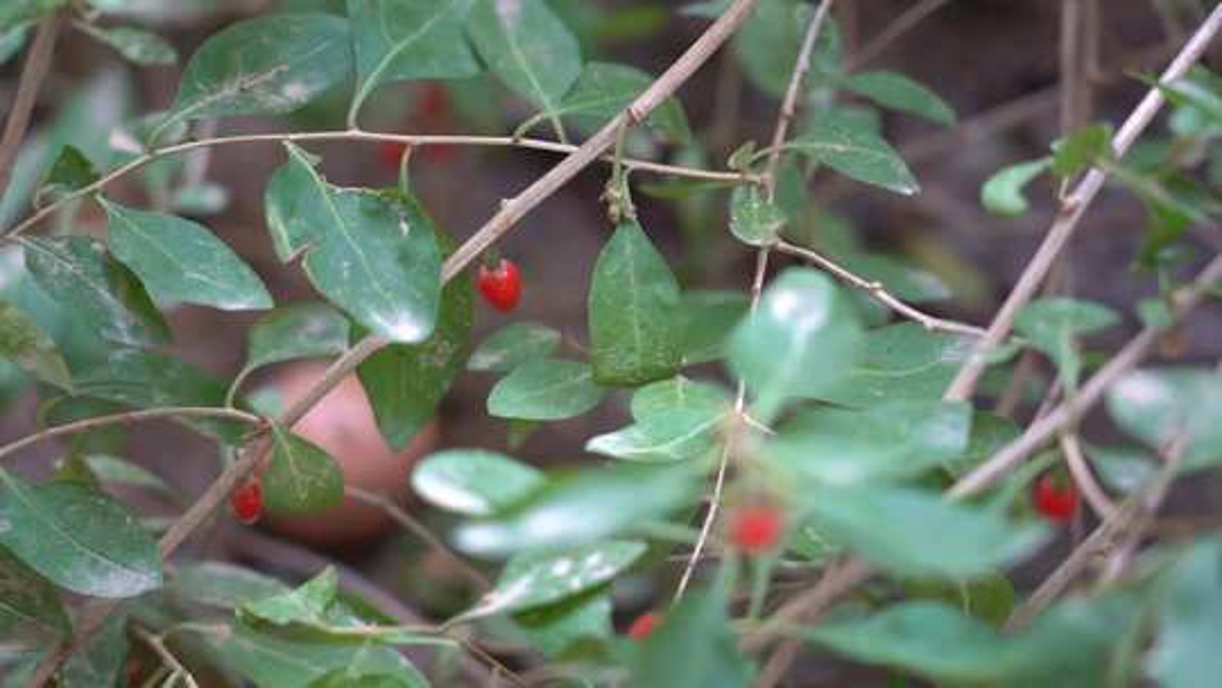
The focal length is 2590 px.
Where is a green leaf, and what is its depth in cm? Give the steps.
Pixel: (582, 508)
Endpoints: (455, 542), (698, 478)
Size in pixels = sqrt((698 - 455)^2 + (542 - 478)^2) = 251 px
True size: about 4.8 cm
Distance = focal length * true size / size in pixels = 2590 * 4.8 / 251 = 49.5 cm
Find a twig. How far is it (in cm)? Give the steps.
Pixel: (881, 293)
Endpoints: (777, 243), (980, 336)
Size in pixels = sqrt((980 - 777)^2 + (336 - 243)^2) = 223 px
True size: about 5.8 cm
Distance = focal length * true size / size in pixels = 2590 * 5.8 / 223 = 67.4 cm
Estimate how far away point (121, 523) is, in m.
0.666
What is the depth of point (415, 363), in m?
0.695
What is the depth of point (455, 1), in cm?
69.6
